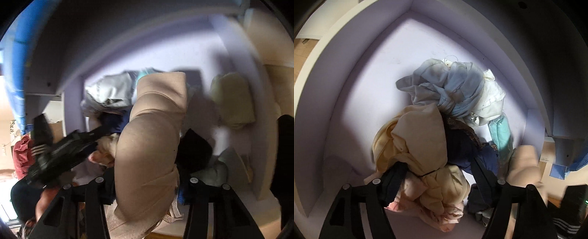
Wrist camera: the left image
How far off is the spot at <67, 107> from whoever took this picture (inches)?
12.7
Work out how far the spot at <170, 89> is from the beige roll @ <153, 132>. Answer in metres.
0.057
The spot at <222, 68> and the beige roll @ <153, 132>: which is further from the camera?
spot at <222, 68>
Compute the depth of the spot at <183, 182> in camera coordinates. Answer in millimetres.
78
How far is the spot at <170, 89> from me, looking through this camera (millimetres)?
115
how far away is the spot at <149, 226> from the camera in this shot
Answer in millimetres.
62
